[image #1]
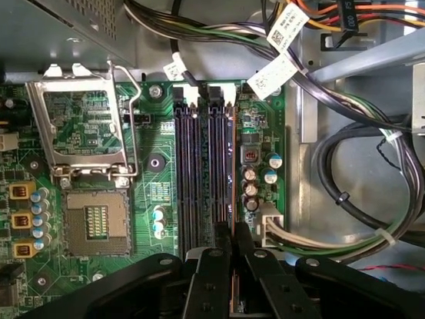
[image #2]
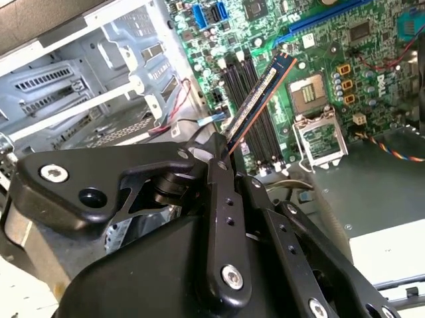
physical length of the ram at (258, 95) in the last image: 5 centimetres
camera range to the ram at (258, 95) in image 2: 14 centimetres
